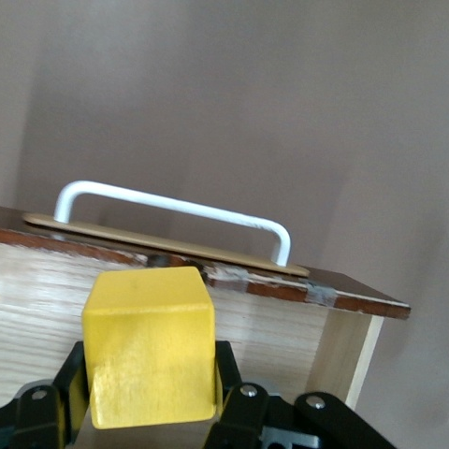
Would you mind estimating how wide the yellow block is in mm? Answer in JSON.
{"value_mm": 48}
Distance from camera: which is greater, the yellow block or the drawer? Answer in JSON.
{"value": "drawer"}
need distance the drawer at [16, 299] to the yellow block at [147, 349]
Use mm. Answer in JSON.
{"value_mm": 183}
